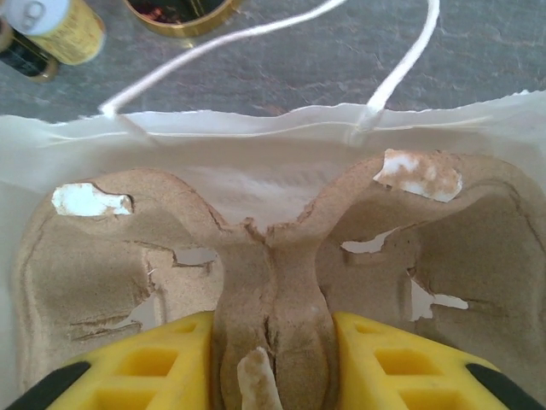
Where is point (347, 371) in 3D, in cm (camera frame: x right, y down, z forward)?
(1.6, 3.7, 7.2)

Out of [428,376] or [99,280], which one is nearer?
[428,376]

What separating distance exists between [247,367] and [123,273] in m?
0.068

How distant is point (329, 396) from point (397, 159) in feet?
0.196

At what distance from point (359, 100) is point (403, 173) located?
0.308 meters

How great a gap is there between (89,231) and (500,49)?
1.431 ft

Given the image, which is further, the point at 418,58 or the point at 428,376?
the point at 418,58

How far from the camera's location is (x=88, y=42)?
38.7 cm

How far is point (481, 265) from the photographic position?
0.394 ft

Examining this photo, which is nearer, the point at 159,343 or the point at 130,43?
the point at 159,343

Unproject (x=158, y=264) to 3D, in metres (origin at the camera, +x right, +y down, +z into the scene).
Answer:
(-0.043, 0.022, 0.120)

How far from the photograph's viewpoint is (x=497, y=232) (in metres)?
0.111

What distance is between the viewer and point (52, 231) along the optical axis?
10.2 centimetres

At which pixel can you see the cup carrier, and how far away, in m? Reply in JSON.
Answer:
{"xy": [273, 283], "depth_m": 0.078}

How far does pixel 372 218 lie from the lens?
10.2cm

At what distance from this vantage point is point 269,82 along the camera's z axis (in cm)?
38.1

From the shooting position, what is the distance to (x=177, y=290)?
120 millimetres

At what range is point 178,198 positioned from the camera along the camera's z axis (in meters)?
0.082
